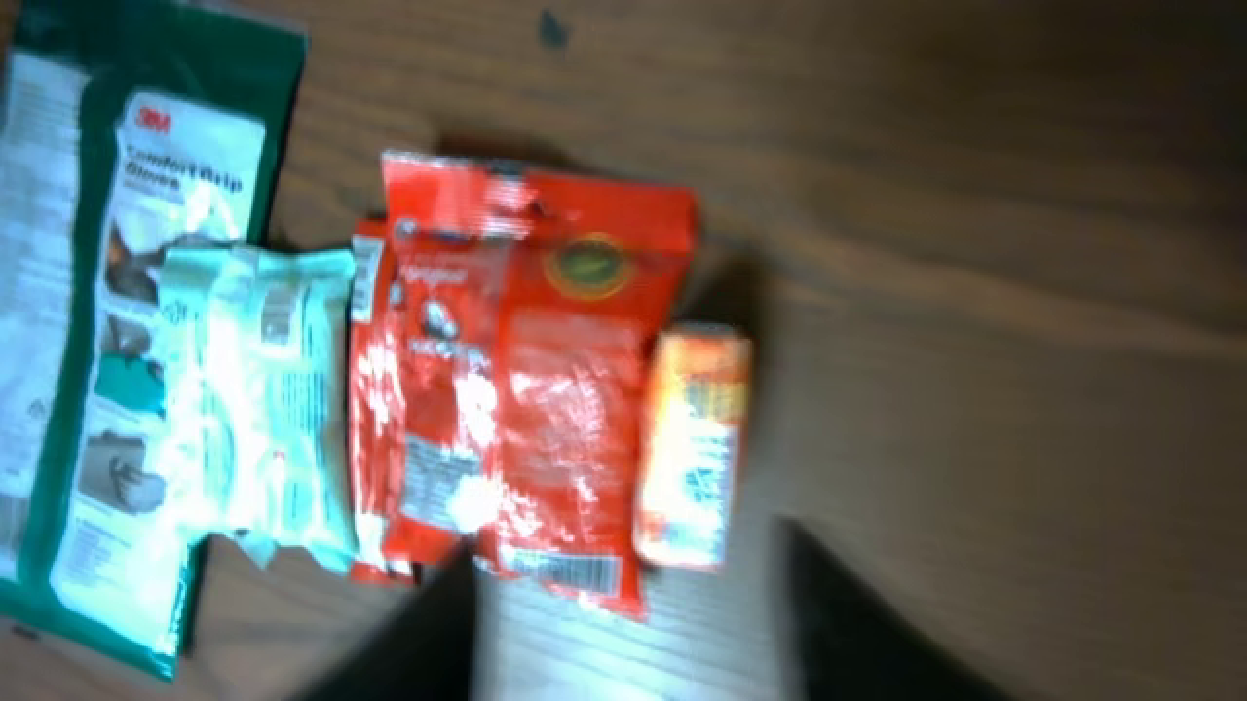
Quick question, how long is the small orange box at pixel (x=698, y=376)? A rough figure will do. Don't use digits.
Three inches.
Width across the small orange box at pixel (x=698, y=376), please. A rough figure will do. Don't use digits.
One inch.
Which has the lower depth value, the small orange box at pixel (x=698, y=376) or the packet at pixel (x=254, y=302)?
The small orange box.
Looking at this photo, what's the depth of the orange pack at pixel (x=542, y=254)? A rough figure will do. Don't use digits.
Nine inches.
